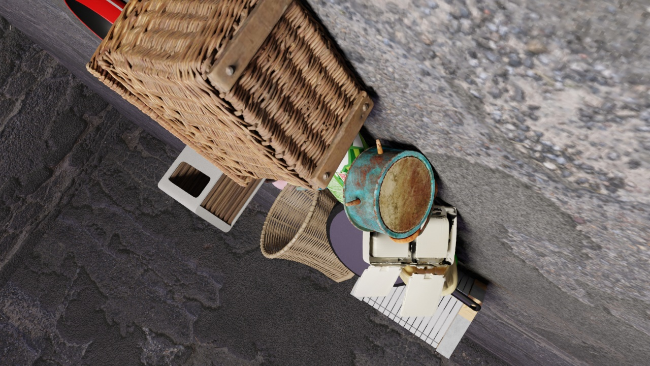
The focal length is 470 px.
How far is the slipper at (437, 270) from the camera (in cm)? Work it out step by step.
Opposite edges: (453, 207), (405, 283)
True size across the view ≈ 15.8 cm
Apparent size = √((453 - 405)² + (283 - 207)²) = 90 px
Distance from the camera = focal length · true size / apparent size = 470 · 15.8 / 90 = 82.5 cm
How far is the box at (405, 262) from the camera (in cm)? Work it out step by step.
Opposite edges: (432, 207), (431, 315)
True size across the view ≈ 16.8 cm
Apparent size = √((432 - 431)² + (315 - 207)²) = 108 px
Distance from the camera = focal length · true size / apparent size = 470 · 16.8 / 108 = 73.1 cm
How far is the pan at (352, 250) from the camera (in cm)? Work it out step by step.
Opposite edges: (333, 209), (476, 310)
True size across the view ≈ 35.4 cm
Apparent size = √((476 - 333)² + (310 - 209)²) = 175 px
Distance from the camera = focal length · true size / apparent size = 470 · 35.4 / 175 = 95.1 cm
